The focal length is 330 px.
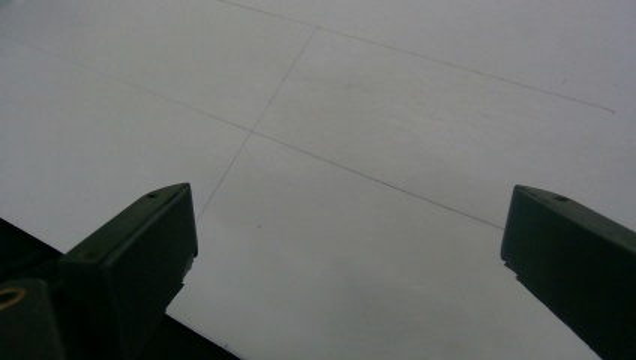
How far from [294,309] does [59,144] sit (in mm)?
186

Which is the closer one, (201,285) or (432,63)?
(201,285)

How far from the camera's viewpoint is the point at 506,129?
0.19 metres

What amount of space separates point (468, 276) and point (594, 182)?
8.8 cm

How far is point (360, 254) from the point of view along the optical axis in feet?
0.55

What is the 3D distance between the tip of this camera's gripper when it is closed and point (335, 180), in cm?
7.2

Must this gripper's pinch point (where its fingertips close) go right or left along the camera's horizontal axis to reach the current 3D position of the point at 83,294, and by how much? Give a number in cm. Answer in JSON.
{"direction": "left", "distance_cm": 5.0}

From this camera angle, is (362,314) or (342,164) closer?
(362,314)

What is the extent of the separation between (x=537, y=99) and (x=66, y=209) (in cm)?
28.8

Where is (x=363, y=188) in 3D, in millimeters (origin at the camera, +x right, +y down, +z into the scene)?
(26, 5, 181)

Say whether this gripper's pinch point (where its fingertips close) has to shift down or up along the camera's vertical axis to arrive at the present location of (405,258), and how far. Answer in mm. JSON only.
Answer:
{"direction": "down", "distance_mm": 34}

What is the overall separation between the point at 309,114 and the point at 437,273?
116mm

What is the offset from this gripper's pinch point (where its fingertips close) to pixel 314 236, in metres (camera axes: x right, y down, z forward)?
(-0.011, 0.024, 0.061)

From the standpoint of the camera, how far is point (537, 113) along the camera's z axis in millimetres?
191

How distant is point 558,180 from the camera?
17.4 cm

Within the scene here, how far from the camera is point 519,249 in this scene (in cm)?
8.9

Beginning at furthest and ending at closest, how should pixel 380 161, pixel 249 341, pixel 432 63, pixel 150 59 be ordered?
pixel 150 59 → pixel 432 63 → pixel 380 161 → pixel 249 341

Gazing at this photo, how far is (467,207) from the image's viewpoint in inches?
6.79

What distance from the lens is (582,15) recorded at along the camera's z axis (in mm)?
216

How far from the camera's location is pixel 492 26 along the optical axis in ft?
0.72

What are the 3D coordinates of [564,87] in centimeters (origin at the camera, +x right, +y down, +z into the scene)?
(15.0, -5.6, 19.6)

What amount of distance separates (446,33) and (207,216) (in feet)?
0.64

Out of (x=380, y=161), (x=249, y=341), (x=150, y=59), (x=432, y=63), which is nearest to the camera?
(x=249, y=341)

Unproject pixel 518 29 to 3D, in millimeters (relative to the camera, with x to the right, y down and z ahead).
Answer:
(134, -100, 216)

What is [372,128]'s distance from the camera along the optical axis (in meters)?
0.20

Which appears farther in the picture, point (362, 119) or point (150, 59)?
point (150, 59)

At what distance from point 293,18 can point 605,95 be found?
0.20 metres
